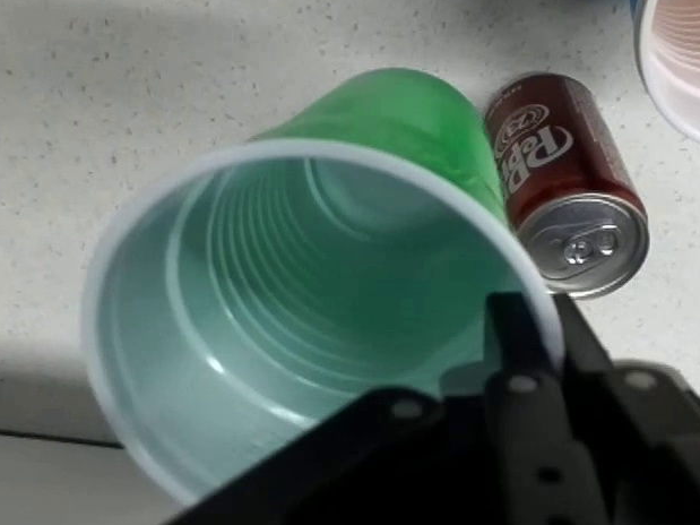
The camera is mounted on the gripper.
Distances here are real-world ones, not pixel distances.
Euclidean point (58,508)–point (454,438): 19.2 inches
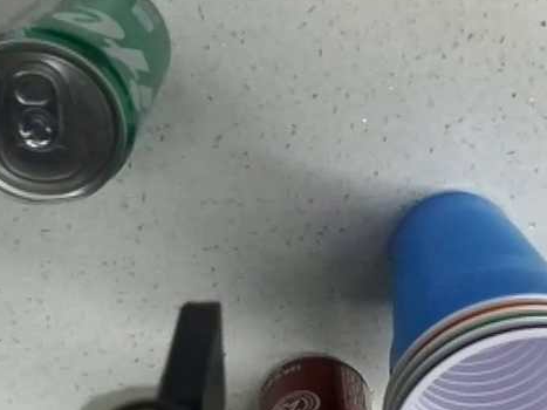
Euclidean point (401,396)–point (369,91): 5.9 inches
